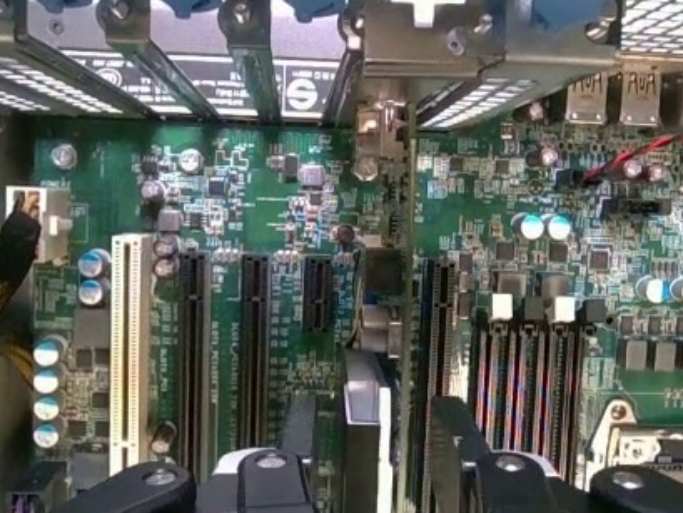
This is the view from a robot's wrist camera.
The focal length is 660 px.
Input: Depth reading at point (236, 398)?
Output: 224 mm
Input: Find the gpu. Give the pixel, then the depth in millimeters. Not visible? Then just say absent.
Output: (364, 483), 173 mm
